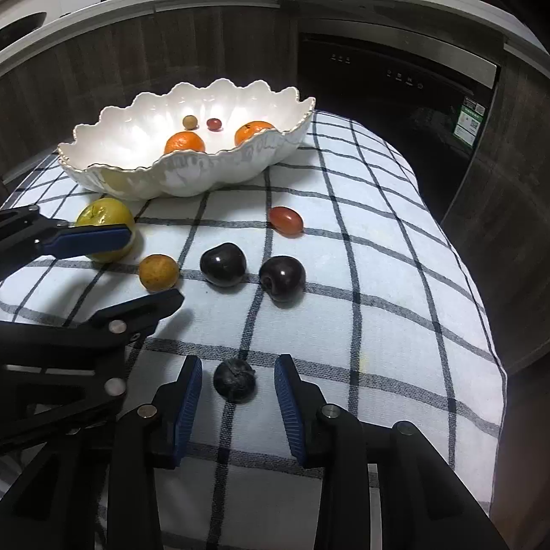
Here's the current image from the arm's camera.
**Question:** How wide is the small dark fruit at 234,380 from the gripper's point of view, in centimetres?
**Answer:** 2.2 centimetres

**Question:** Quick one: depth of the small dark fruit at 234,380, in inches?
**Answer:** 4.7 inches

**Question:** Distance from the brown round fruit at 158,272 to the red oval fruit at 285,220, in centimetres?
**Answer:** 9.6 centimetres

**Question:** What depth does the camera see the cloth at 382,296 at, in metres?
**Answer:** 0.150 metres

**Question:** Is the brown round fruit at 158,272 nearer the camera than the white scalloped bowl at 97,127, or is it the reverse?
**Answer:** the brown round fruit

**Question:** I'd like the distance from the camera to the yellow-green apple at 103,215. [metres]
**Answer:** 0.157 metres

